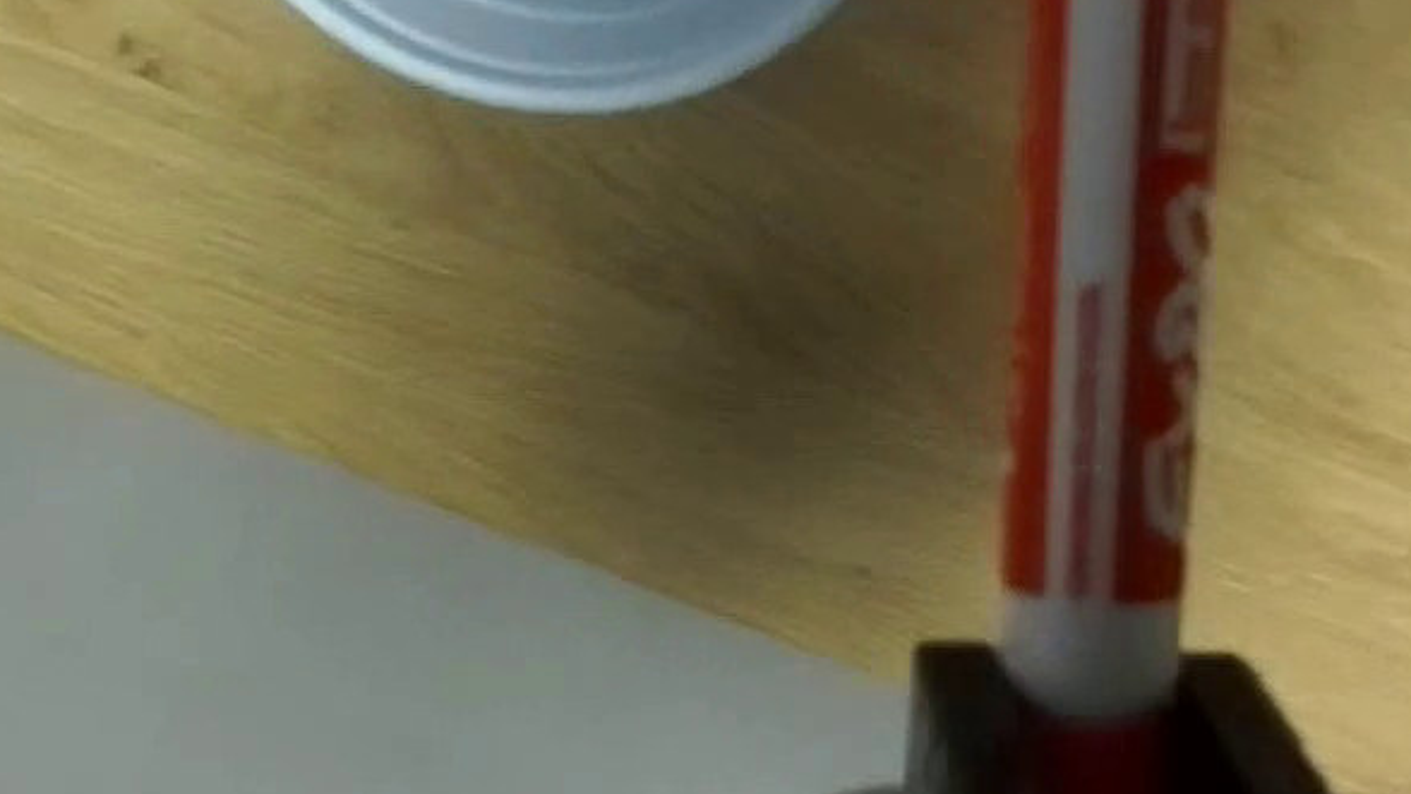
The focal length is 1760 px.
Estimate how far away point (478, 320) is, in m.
0.426
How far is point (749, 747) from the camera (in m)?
0.759
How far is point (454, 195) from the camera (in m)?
0.402
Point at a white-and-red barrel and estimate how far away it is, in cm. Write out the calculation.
Location: (1112, 267)
Edge pixels: (1014, 334), (1198, 349)
Size in pixels = √((1198 − 1014)² + (349 − 334)²) = 185 px
True size ≈ 1.5 cm
Depth = focal length × true size ÷ size in pixels = 1760 × 1.5 ÷ 185 = 14.3 cm
